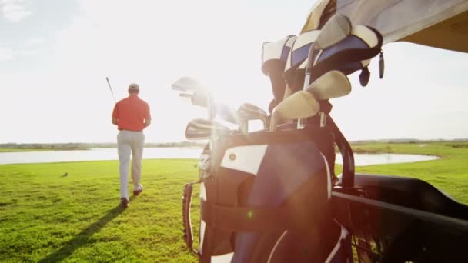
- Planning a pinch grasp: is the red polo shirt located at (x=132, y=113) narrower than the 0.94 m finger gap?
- Yep.
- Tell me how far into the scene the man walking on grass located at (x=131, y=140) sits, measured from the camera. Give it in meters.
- Roughly 4.609 m.
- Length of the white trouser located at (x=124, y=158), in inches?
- My estimate is 38.2 in.
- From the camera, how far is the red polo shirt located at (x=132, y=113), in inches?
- Around 181.6 in.
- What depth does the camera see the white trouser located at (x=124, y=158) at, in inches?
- Depth: 175.3 in.
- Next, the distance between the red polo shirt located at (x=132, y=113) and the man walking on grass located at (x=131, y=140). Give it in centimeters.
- About 38.6 cm apart.
